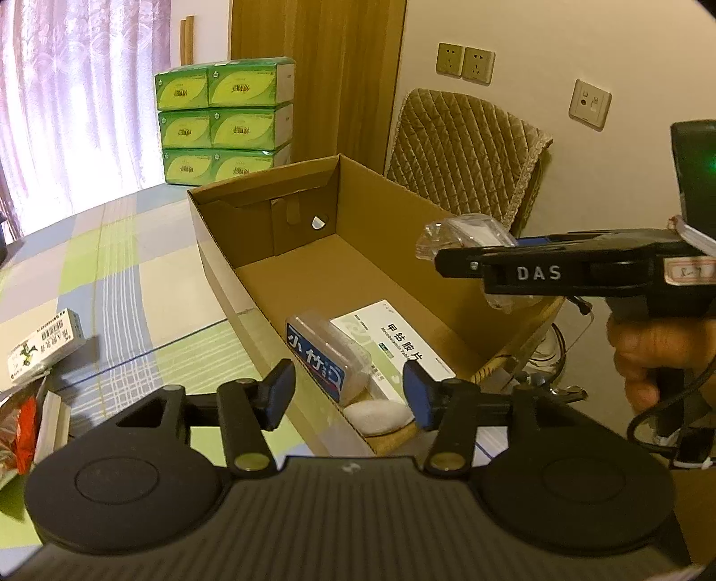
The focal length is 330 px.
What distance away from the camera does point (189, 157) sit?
1.867 ft

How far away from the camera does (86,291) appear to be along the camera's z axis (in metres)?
0.37

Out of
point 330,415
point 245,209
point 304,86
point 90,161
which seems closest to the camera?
point 330,415

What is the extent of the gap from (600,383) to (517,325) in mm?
609

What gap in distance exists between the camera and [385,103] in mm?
881

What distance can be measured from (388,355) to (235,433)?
252 mm

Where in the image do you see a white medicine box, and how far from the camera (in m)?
(396, 339), 0.327 m

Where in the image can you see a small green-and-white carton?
[45, 346]

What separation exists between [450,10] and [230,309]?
2.876ft

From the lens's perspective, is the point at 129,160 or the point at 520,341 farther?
the point at 129,160

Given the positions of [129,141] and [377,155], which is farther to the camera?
[129,141]

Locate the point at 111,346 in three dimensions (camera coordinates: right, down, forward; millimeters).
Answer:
(-277, 70, 309)

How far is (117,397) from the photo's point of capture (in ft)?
0.87

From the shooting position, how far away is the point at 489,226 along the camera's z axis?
0.732ft

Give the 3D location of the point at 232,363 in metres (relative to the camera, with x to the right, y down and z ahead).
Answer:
(-0.121, 0.079, 0.320)

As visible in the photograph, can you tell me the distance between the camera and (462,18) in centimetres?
60.4

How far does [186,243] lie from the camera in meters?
0.47

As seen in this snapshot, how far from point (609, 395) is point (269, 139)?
95.4 centimetres

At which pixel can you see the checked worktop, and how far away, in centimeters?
(134, 277), 39.9 centimeters

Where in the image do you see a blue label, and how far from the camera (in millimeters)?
[323, 360], 276 millimeters

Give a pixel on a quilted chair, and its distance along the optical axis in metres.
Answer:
(461, 156), 0.729 metres

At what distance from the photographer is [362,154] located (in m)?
0.95
